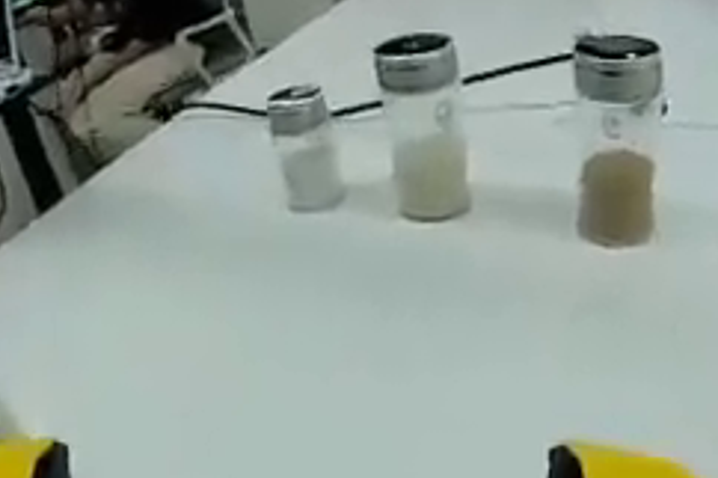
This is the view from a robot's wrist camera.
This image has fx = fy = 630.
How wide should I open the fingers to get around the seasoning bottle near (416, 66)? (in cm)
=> 5.1 centimeters
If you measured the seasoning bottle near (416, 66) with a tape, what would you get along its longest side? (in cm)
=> 12.8 centimeters
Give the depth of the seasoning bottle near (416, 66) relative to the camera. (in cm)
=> 39.3 centimeters
